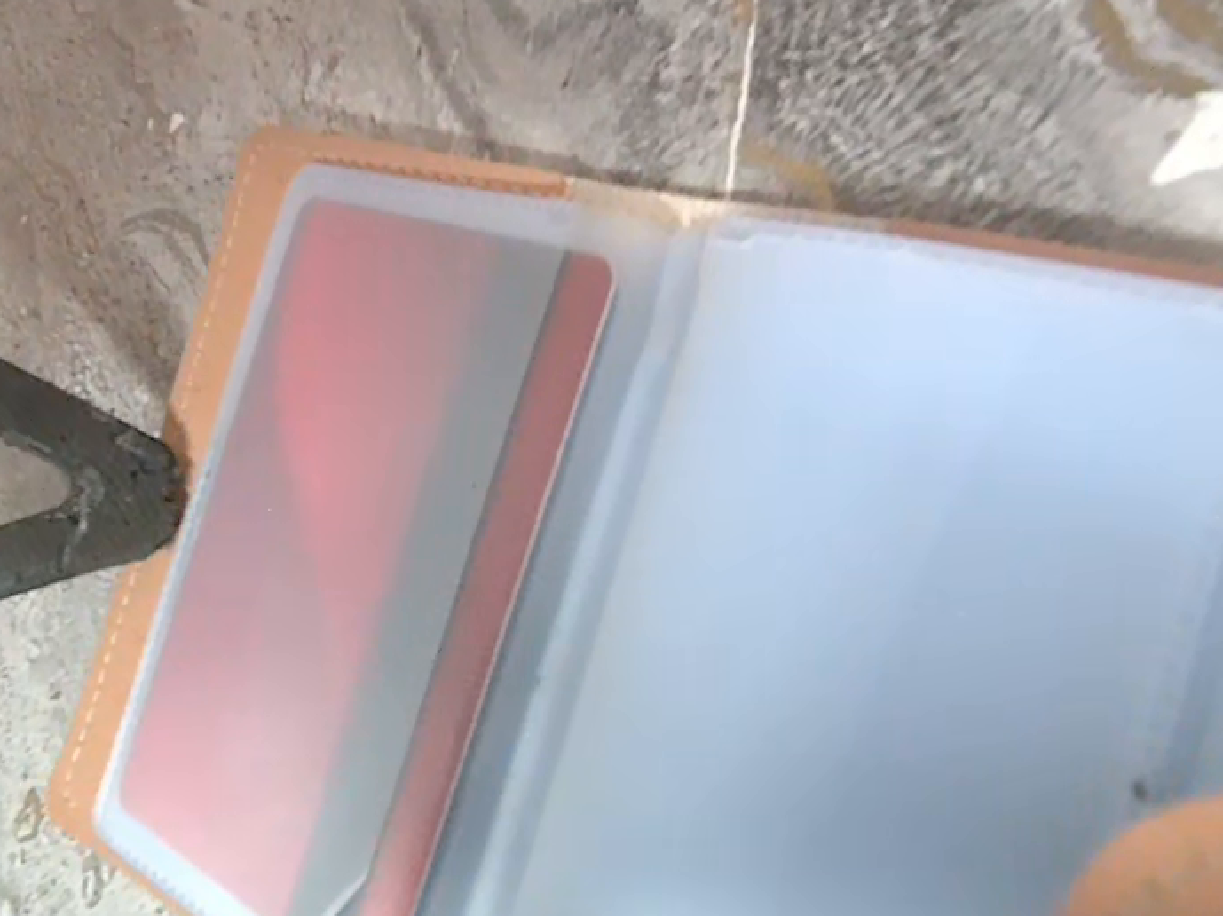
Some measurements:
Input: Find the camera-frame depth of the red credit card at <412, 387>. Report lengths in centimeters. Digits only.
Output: 15.0
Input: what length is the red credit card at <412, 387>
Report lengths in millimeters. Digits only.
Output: 84
